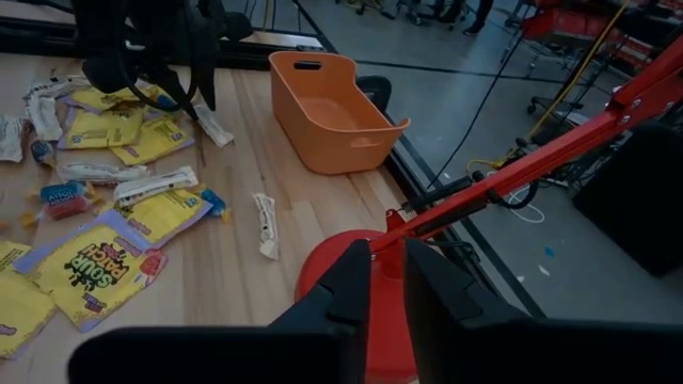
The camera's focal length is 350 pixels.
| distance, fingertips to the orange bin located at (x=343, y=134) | 299 mm |
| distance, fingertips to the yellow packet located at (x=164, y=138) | 385 mm |
